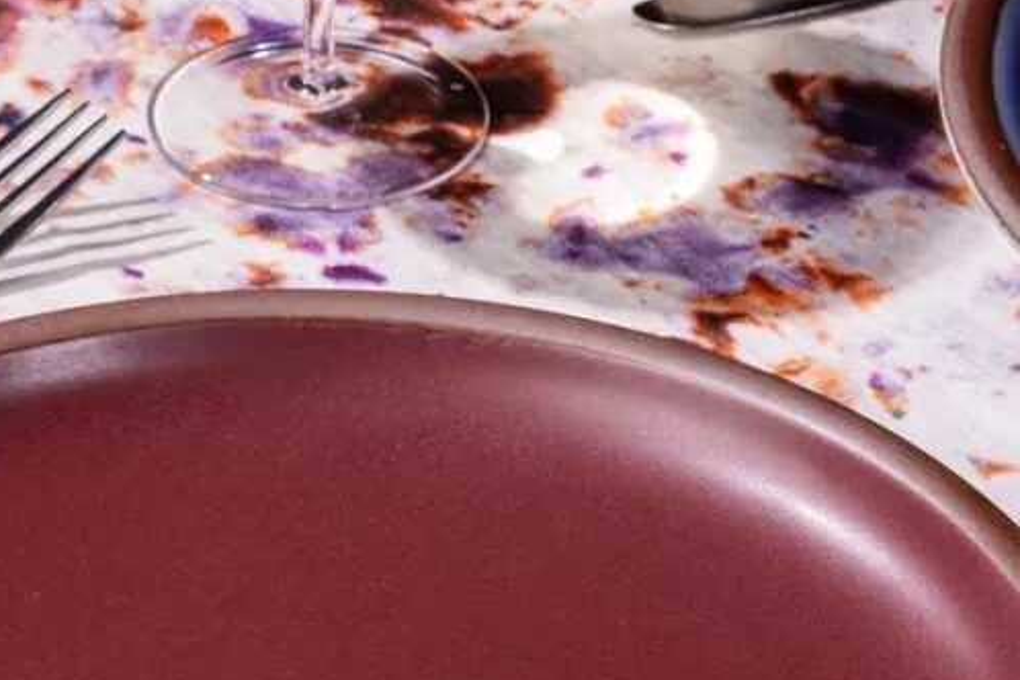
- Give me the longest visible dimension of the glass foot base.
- It's 6.4 cm long.
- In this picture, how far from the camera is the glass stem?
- Maybe 80.3 cm.
